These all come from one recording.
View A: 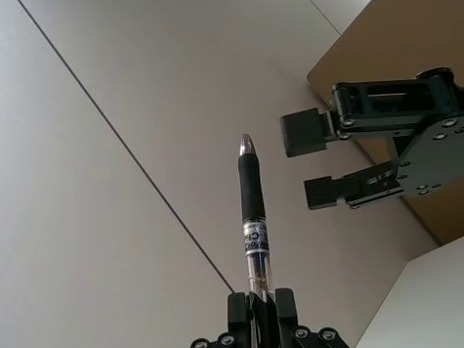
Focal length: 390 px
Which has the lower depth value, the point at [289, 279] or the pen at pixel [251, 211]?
pen at pixel [251, 211]
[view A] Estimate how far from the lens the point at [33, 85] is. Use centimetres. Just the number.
61.3
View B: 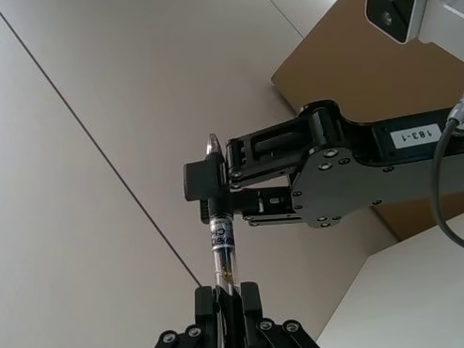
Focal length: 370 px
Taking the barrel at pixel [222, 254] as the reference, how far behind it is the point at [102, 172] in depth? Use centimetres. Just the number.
42.0
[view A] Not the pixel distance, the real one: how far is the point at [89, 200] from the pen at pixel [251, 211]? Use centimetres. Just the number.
43.1
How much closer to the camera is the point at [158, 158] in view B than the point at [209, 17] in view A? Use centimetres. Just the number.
23.5
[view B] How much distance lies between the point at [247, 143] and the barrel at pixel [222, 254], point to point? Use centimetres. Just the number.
5.7
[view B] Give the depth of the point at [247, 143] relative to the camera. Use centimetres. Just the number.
18.8
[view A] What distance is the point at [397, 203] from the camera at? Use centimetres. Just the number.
92.9
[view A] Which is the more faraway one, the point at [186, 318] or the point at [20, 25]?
point at [20, 25]
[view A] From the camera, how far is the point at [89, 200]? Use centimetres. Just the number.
56.5
